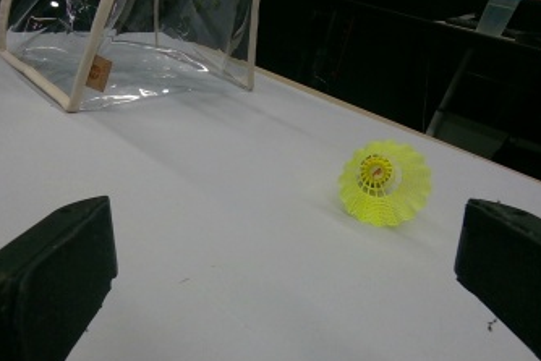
Operator: Before I do anything, I need to know how wide the shuttlecock is.
Robot: ~6.5 centimeters
Operator: If I'm looking through this camera, how far away is the shuttlecock?
Robot: ~27.0 centimeters
